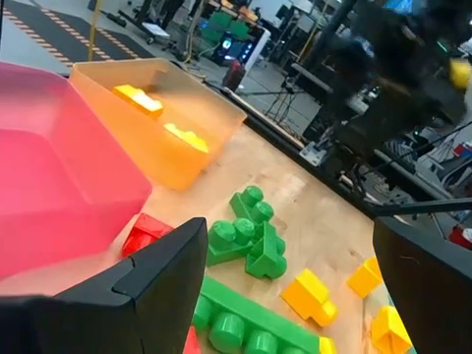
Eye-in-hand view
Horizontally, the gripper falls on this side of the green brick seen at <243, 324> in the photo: right
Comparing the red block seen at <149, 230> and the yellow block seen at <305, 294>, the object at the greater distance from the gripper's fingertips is the yellow block.
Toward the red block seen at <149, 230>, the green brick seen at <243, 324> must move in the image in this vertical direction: up.
